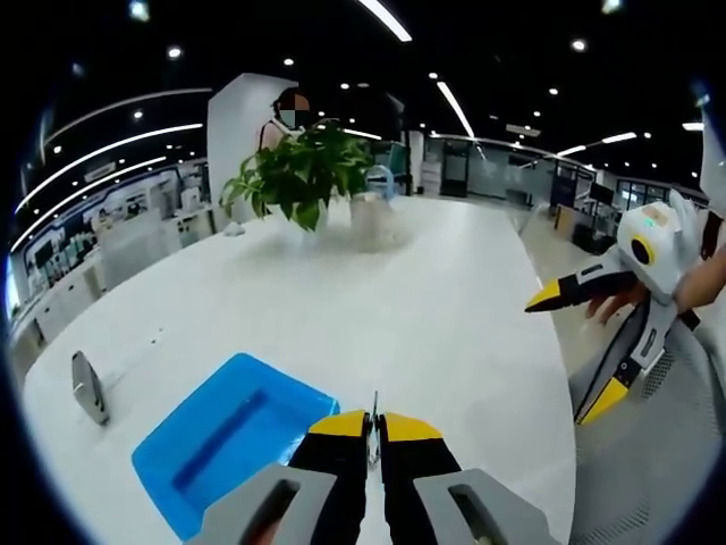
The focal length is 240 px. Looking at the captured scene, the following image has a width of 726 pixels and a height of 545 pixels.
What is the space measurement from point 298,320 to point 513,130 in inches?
234.51

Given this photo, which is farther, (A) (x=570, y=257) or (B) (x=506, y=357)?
(A) (x=570, y=257)

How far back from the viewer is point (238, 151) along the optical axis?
8.183 feet

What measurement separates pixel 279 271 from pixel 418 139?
5.84 metres

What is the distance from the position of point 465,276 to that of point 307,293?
1.020 ft

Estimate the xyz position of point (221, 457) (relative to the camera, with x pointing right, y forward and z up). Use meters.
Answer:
(-0.143, 0.150, -0.151)

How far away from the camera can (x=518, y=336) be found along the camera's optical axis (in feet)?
0.99

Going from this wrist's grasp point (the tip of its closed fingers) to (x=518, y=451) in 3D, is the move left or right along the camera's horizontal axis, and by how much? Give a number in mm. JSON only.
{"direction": "right", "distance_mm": 131}

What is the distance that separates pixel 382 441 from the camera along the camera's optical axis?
78 millimetres

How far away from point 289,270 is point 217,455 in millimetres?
401

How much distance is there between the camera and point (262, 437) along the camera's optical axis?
0.18 m

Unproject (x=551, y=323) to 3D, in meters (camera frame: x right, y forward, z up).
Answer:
(0.297, 0.321, -0.047)

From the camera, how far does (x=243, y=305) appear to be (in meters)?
0.37

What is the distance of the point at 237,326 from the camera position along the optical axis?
0.33 metres

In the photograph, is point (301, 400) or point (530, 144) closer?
point (301, 400)

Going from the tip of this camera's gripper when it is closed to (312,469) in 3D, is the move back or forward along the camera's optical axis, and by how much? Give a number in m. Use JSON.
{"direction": "back", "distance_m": 0.059}

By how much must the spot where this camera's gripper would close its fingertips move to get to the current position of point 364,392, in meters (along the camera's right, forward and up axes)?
(-0.015, 0.120, -0.043)

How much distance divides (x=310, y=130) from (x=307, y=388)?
57.6 centimetres

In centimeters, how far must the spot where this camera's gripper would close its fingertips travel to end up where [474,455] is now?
13.0

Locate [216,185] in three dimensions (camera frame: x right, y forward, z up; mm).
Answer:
(-2401, 2744, 1647)

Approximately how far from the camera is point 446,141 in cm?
464.7

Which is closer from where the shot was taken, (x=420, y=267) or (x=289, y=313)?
(x=289, y=313)

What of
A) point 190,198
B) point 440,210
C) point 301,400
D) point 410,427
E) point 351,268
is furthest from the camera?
point 190,198

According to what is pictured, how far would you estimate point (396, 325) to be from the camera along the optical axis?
0.33 meters

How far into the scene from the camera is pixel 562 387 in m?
0.21

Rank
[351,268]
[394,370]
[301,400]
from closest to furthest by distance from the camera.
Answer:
[301,400], [394,370], [351,268]

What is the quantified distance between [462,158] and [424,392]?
5972 mm
